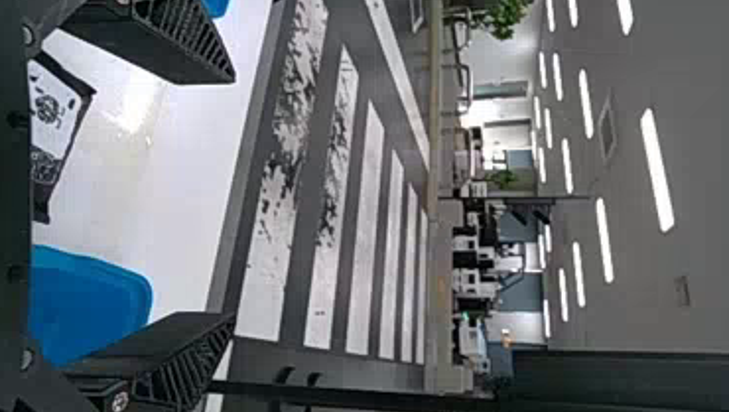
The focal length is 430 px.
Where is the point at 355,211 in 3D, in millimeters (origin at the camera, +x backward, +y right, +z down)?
(-3525, -66, 47)

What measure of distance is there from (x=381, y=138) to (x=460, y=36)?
6031 millimetres

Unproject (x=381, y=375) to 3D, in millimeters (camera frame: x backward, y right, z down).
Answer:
(-4065, 165, 1598)

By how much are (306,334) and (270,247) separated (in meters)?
0.676

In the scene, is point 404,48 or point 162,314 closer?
point 162,314

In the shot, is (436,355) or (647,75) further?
(436,355)

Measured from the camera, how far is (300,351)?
2.522 meters

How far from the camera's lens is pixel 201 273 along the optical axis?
0.585 meters

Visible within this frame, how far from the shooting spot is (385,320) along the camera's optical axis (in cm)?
426.8

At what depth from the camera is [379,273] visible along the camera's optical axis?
4107 millimetres

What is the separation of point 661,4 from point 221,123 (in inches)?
188.70

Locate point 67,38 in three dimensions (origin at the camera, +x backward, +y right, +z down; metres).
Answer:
(-0.416, -0.281, -0.159)

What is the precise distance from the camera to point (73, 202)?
41.5 cm

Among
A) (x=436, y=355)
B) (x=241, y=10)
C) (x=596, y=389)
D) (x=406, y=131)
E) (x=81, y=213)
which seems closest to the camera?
(x=81, y=213)

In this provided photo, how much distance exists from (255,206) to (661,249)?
4.042m

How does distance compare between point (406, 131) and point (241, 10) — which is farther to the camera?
point (406, 131)

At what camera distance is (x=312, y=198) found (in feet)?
8.947

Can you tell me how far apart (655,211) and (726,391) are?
11.742ft

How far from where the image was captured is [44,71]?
0.376 metres

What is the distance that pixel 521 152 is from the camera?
377.63 inches

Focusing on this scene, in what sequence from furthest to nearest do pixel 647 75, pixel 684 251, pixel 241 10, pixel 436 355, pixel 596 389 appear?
pixel 436 355 → pixel 647 75 → pixel 684 251 → pixel 596 389 → pixel 241 10

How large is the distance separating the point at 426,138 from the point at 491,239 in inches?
161.52

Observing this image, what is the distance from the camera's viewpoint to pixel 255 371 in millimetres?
2072
